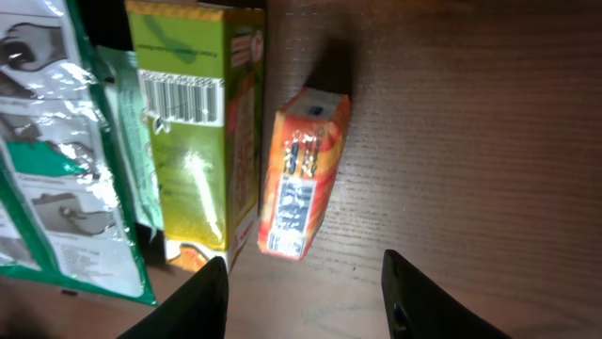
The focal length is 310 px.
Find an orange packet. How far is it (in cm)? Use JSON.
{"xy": [312, 119], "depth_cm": 12.0}
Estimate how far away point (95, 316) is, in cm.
31.6
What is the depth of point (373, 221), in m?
0.192
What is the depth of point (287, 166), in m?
0.126
